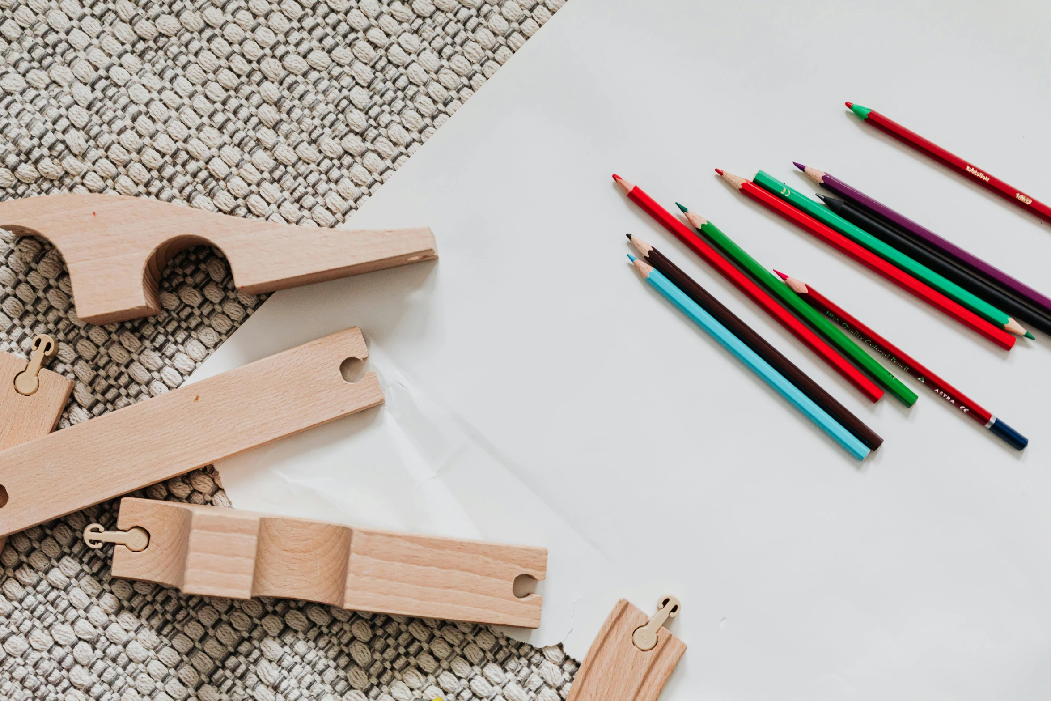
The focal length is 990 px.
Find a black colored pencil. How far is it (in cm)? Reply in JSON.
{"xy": [758, 344], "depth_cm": 49.9}
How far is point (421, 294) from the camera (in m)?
0.508
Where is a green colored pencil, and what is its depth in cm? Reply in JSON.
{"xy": [888, 252], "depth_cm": 49.9}
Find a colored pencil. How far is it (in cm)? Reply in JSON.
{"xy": [871, 260], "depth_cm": 49.9}
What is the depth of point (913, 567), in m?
0.496
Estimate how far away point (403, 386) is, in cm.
50.7
